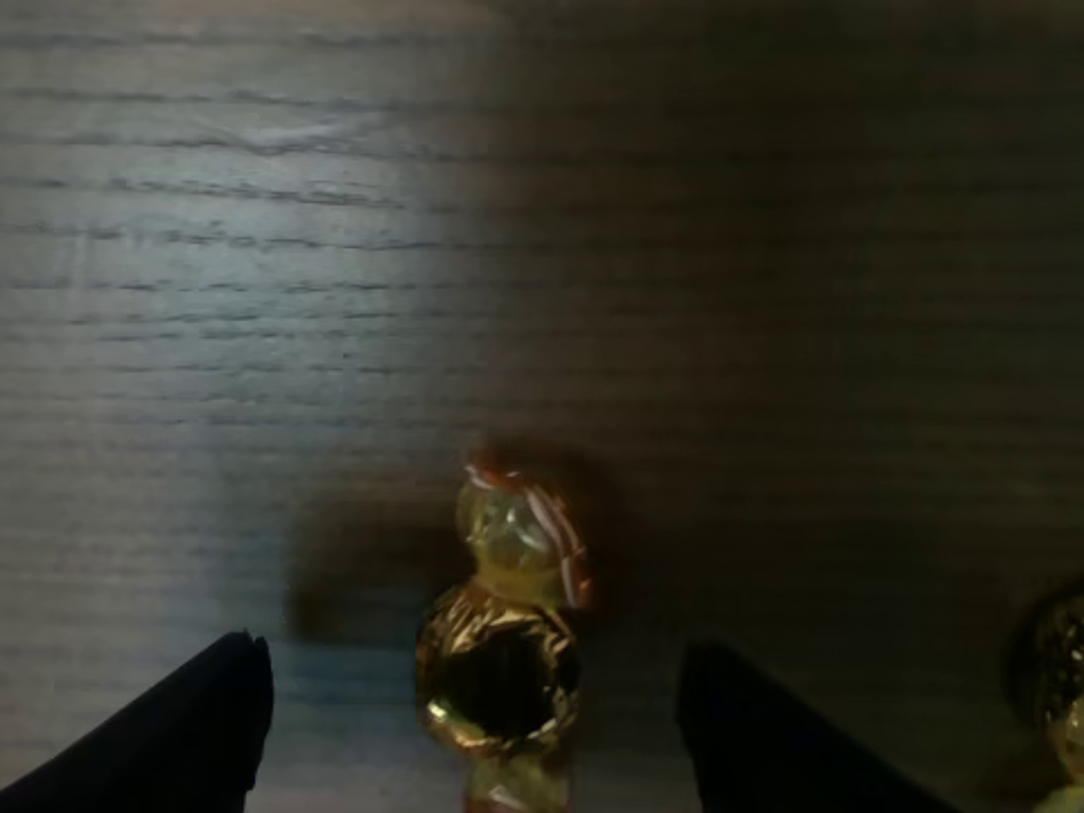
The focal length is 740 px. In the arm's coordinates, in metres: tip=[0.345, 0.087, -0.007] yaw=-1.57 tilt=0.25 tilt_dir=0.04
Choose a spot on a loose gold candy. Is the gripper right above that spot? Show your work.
Loose gold candy: pixel (500, 651)
Spot straight below the gripper: (486, 640)
Error right in the image ≈ 0.002 m
Error up in the image ≈ 0.002 m
Image right, in the arm's axes = (cos(yaw), sin(yaw)) = (cos(-1.57), sin(-1.57)) = (0.001, -1.000)
Image up, in the arm's axes = (-sin(yaw), cos(yaw)) = (1.000, 0.001)
Move = error right * image right + error up * image up = 0.002 * (0.001, -1.000) + 0.002 * (1.000, 0.001) = (0.002, -0.002) m
New position = tip + move = (0.345, 0.087) + (0.002, -0.002) = (0.347, 0.085) m
Length of the move = sqrt(0.002^2 + (-0.002)^2) = 0.003 m
Lined up (within 0.02 m)? 0.003 < 0.02, so yes
